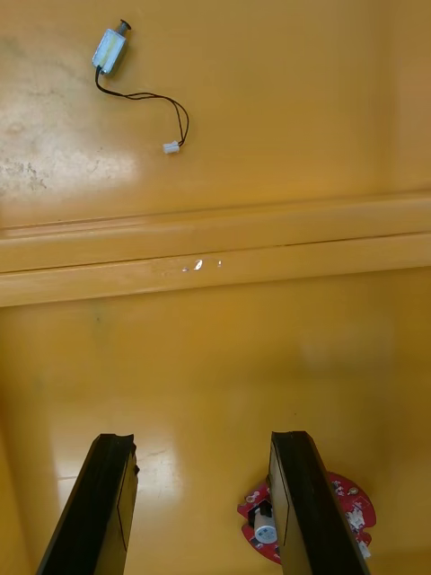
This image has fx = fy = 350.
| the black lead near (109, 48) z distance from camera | 0.189 m. |
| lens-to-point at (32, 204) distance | 0.211 m. |
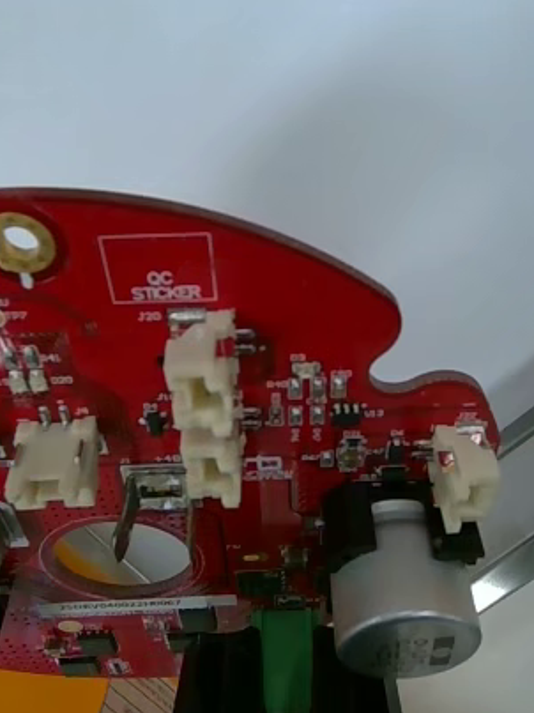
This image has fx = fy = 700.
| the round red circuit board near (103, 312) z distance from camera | 0.074 m. |
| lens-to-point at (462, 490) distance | 0.080 m. |
